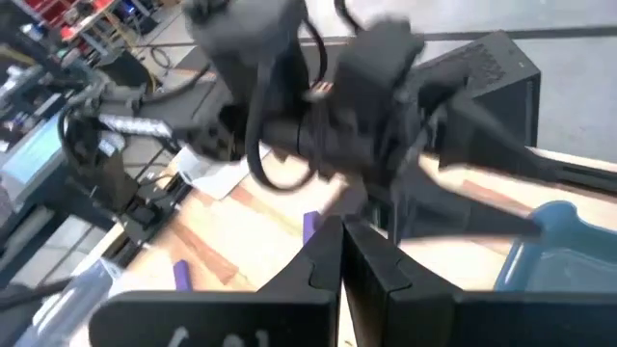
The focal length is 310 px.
For the tool tip to get to the teal bin at [566, 263], move it 10.0 inches to the right, 5.7 inches down and 6.9 inches forward.
